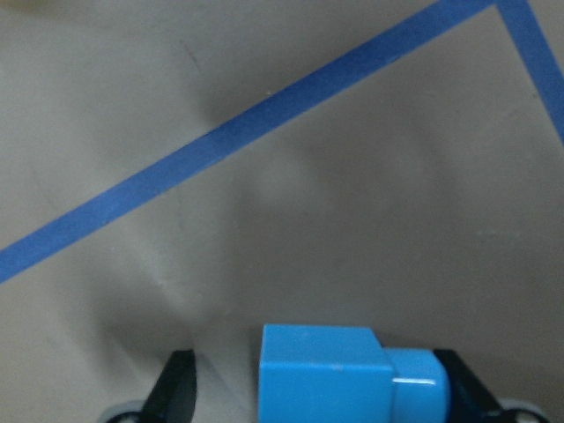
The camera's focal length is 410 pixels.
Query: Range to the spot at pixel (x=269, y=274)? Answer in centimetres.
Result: It's 14.2 cm away.
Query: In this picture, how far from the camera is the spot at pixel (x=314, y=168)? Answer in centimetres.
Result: 13.9 cm.
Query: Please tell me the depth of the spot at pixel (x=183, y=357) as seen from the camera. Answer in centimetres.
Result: It's about 14.0 cm away.
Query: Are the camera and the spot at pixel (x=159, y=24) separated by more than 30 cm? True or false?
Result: False
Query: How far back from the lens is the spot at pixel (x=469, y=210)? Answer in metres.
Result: Depth: 0.140 m.
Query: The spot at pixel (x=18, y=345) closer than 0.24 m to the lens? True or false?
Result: True
